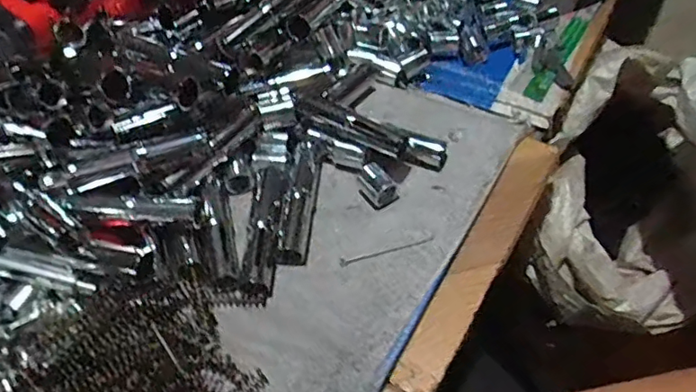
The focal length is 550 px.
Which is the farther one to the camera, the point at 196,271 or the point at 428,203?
the point at 428,203

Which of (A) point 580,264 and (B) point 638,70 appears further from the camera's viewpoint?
(B) point 638,70

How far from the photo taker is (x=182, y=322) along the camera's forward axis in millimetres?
457

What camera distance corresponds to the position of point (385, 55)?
2.099ft

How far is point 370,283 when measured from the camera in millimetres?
484

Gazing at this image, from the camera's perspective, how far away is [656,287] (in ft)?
1.965

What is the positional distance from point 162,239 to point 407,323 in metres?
0.233

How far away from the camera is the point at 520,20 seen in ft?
2.145

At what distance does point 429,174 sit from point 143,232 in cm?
27.9

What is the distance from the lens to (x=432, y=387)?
1.416ft

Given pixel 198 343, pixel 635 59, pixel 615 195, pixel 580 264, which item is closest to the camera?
pixel 198 343

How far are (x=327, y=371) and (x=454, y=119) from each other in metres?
0.311

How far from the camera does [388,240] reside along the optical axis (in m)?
0.512

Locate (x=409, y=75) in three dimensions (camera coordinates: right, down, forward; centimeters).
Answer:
(7.2, -14.1, 64.2)

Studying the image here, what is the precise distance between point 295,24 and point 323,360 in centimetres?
34.5

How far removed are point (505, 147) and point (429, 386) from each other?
10.44 inches

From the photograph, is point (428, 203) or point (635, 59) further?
point (635, 59)

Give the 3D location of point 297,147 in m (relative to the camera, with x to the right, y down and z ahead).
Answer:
(-0.051, -0.050, 0.557)

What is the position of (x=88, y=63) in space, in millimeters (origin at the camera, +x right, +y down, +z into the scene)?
(-248, -127, 526)

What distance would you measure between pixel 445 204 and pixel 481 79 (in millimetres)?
185

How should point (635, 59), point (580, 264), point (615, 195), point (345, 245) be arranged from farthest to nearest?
1. point (615, 195)
2. point (635, 59)
3. point (580, 264)
4. point (345, 245)

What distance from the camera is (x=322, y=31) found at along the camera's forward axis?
60.3cm

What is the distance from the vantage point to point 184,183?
0.533 meters
